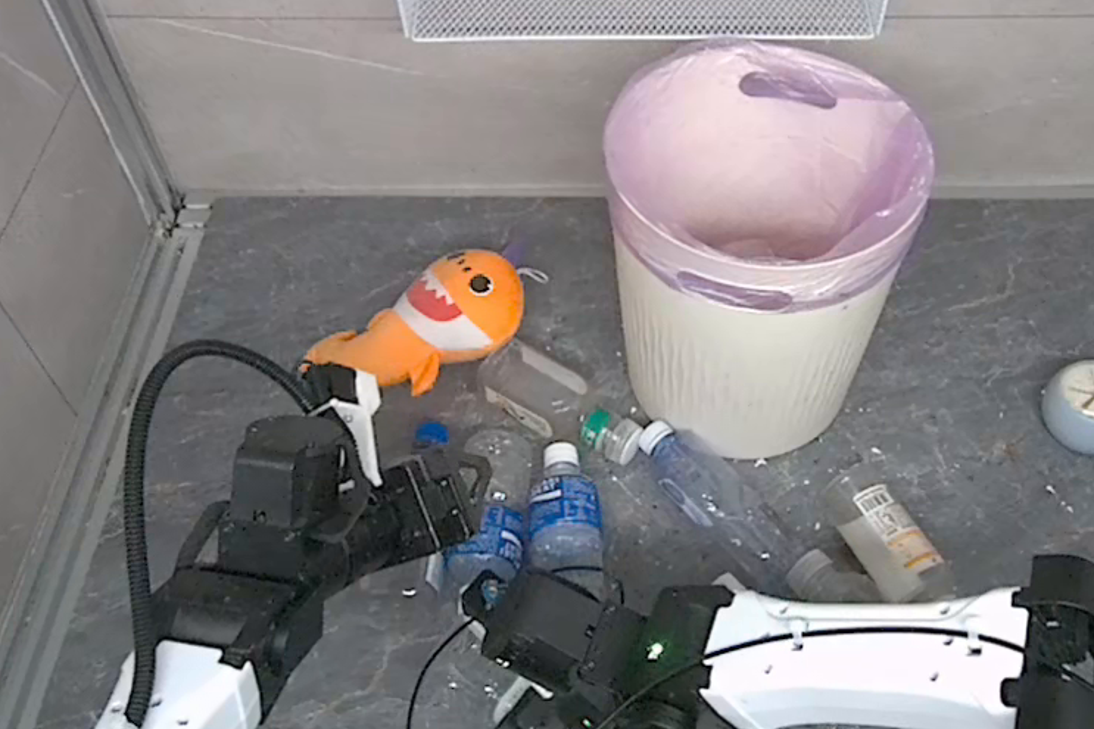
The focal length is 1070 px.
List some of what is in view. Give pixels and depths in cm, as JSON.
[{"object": "Pocari Sweat bottle", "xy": [496, 547], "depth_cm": 89.2}, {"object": "orange shark plush toy", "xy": [461, 305], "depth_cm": 101.7}, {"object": "pink plastic bin liner", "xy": [773, 177], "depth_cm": 101.7}, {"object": "cream ribbed trash bin", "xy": [708, 374], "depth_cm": 90.4}, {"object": "long clear blue-tint bottle", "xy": [698, 477], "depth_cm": 94.5}]
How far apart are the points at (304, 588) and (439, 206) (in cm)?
66.1
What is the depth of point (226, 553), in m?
0.625
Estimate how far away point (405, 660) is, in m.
0.894
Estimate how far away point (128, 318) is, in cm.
118.5
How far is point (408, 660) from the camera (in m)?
0.896
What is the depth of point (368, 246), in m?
1.183
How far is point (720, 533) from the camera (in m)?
0.944
